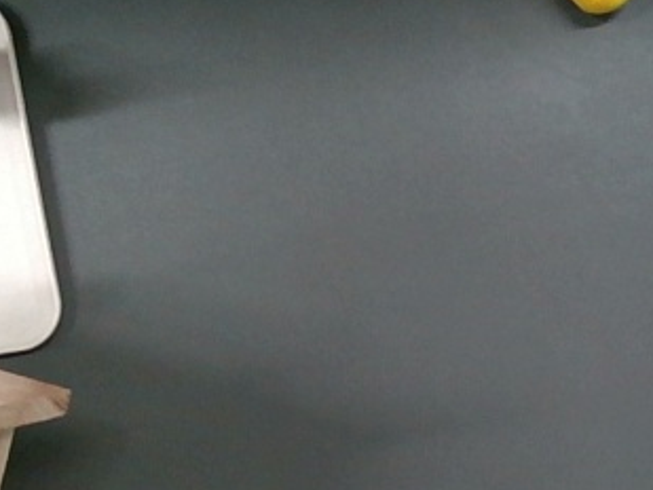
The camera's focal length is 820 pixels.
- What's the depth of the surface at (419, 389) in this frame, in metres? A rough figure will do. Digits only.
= 0.62
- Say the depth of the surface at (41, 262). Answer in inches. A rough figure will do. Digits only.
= 26
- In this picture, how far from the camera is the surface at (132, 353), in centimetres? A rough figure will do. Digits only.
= 65
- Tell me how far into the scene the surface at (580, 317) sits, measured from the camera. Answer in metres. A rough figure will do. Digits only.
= 0.60
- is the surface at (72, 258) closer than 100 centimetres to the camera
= yes
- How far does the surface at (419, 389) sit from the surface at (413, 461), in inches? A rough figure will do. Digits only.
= 2
